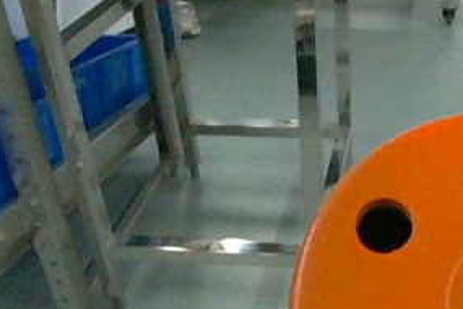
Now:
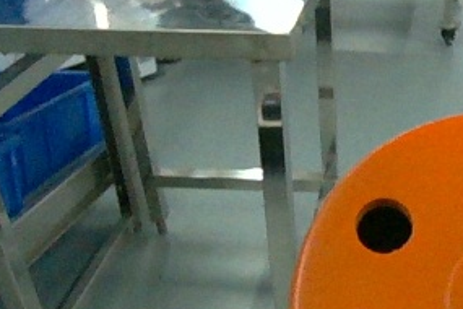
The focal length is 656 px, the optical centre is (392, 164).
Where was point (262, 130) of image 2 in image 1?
[301, 59]
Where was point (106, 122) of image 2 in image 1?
[150, 75]
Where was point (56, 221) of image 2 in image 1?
[110, 156]
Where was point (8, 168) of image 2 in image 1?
hidden
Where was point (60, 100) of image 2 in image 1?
[112, 54]
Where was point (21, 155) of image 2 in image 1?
[83, 97]
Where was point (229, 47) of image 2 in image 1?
out of view
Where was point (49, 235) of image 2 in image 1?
[105, 167]
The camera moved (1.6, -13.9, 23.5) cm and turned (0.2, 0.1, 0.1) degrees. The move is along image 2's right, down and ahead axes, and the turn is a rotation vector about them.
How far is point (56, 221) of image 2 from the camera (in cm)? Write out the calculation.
Match in image 1: (110, 156)
Lens distortion: small
With the camera's turn undone = (110, 156) rotated by (-0.2, -0.1, -0.1) degrees = (109, 159)
Disparity in y = 159 - 221 = -62 px
Pixels from centre = 159 - 164 = -5 px
Depth = (focal length · move down - pixels from centre · move ahead) / disparity = (656 · (-13.9) - (-5) · 23.5) / (-62) = (-9118.4 - (-117.5)) / (-62) = -9000.9 / (-62) = 145.2 cm
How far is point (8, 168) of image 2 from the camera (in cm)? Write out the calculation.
Match in image 1: hidden, so can't triangulate
Depth by eye ≈ 128.6 cm
